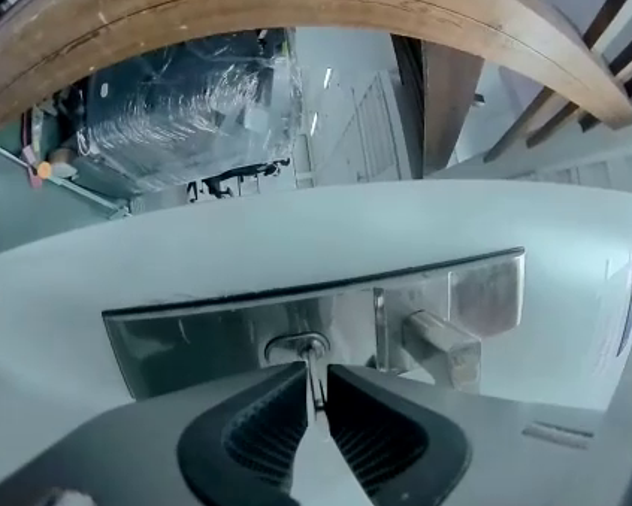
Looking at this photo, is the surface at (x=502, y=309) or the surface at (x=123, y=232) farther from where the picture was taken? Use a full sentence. Between the surface at (x=502, y=309) and the surface at (x=123, y=232), the object deeper in the scene is the surface at (x=502, y=309).
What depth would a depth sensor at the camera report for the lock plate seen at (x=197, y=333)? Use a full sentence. The depth of the lock plate seen at (x=197, y=333) is 4.6 inches.
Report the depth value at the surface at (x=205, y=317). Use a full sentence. From the viewpoint of this photo, the surface at (x=205, y=317) is 4.6 inches away.
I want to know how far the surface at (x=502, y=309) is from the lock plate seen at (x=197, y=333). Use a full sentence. From the surface at (x=502, y=309) to the lock plate seen at (x=197, y=333) it is 8.7 inches.
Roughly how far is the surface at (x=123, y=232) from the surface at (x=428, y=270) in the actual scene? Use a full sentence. Measured point to point, the surface at (x=123, y=232) and the surface at (x=428, y=270) are 7.5 inches apart.
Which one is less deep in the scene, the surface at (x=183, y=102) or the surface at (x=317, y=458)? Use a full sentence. Of the surface at (x=183, y=102) and the surface at (x=317, y=458), the one in front from the camera's view is the surface at (x=317, y=458).
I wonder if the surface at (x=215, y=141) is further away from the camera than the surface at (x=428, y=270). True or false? true
